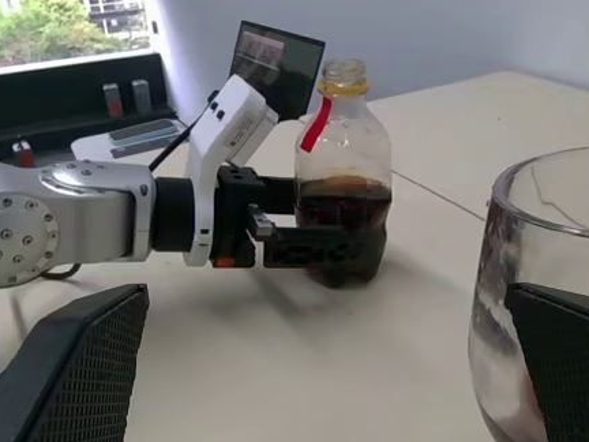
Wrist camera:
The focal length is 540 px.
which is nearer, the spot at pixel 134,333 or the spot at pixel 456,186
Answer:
the spot at pixel 134,333
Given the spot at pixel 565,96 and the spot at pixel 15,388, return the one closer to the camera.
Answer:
the spot at pixel 15,388
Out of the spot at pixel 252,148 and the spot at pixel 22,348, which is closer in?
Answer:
the spot at pixel 22,348
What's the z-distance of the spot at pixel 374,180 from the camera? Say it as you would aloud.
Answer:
thirty-five centimetres
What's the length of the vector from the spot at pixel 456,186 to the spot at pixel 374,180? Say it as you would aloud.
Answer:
twenty-one centimetres
